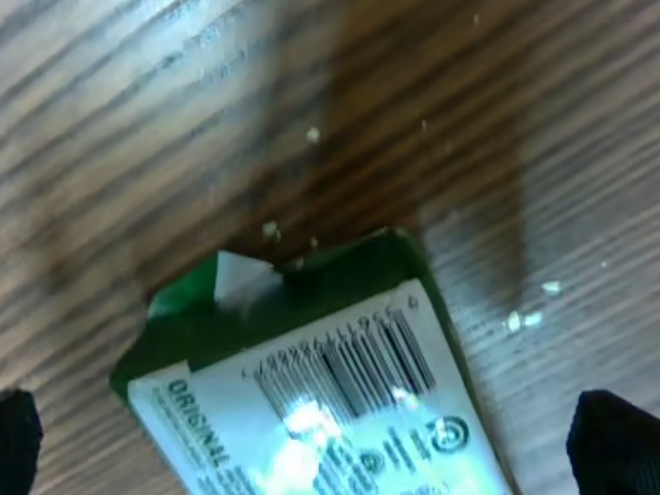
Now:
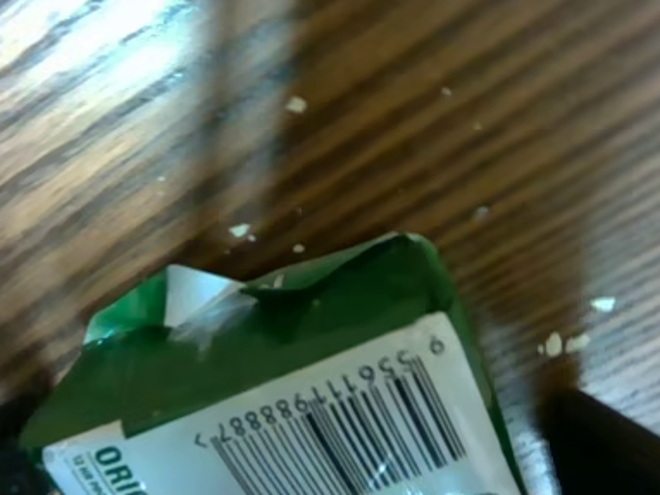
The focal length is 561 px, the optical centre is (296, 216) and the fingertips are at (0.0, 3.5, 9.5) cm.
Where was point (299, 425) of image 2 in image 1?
[316, 361]
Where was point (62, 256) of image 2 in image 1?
[135, 247]
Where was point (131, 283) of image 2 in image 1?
[188, 267]
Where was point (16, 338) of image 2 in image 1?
[93, 314]
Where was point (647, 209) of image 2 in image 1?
[578, 213]
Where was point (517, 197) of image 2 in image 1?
[480, 203]
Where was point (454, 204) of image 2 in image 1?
[432, 208]
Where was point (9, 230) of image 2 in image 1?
[95, 227]
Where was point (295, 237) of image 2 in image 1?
[312, 233]
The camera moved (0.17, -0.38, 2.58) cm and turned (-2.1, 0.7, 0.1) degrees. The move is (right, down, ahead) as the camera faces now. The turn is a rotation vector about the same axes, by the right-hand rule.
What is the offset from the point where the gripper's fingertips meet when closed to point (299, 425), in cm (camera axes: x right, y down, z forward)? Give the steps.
In image 1: (316, 361)
Lens distortion: small
Corrected for the turn = (316, 361) rotated by (2.1, -0.7, -0.1) degrees = (309, 339)
Disparity in y = 339 - 425 = -86 px
Pixels from centre = 339 - 216 = 123 px
Depth = (focal length * move down - pixels from centre * move ahead) / disparity = (561 * (-0.38) - 123 * 2.58) / (-86) = (-213.18 - 317.34) / (-86) = -530.52 / (-86) = 6.2 cm
Right of the camera = (x - centre x) * depth / focal length = (299 - 296) * 6.2 / 561 = 0.0 cm
Down from the camera = (y - centre y) * depth / focal length = (425 - 216) * 6.2 / 561 = 2.3 cm
Offset = (right, down, depth) - fingertips = (0.0, 2.3, 6.2) - (0.0, 3.5, 9.5) = (0.0, -1.2, -3.3) cm
If I closed now, would that point be between the fingertips? no
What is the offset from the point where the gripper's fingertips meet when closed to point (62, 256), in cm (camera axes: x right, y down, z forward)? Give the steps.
In image 1: (135, 247)
Lens distortion: small
Corrected for the turn = (135, 247) rotated by (2.1, -0.7, -0.1) degrees = (128, 227)
Disparity in x = 128 - 62 = 66 px
Pixels from centre = 128 - 296 = -168 px
Depth = (focal length * move right - pixels from centre * move ahead) / disparity = (561 * 0.17 - (-168) * 2.58) / 66 = (95.37 - (-433.44)) / 66 = 528.81 / 66 = 8.0 cm
Right of the camera = (x - centre x) * depth / focal length = (62 - 296) * 8.0 / 561 = -3.3 cm
Down from the camera = (y - centre y) * depth / focal length = (256 - 216) * 8.0 / 561 = 0.6 cm
Offset = (right, down, depth) - fingertips = (-3.3, 0.6, 8.0) - (0.0, 3.5, 9.5) = (-3.3, -2.9, -1.5) cm
If I closed now, would that point be between the fingertips? no
